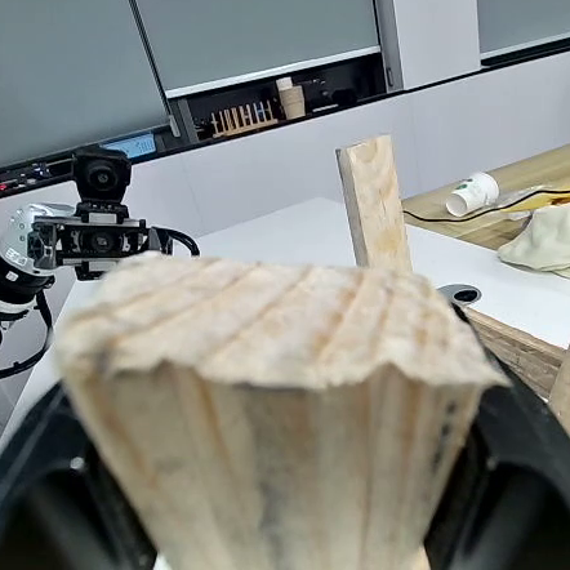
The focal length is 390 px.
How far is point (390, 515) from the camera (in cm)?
6.2
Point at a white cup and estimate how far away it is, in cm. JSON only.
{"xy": [475, 192], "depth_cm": 79.1}
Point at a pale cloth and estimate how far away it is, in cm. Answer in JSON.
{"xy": [564, 240], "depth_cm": 46.7}
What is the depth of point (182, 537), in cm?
6.4
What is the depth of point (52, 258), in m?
0.354
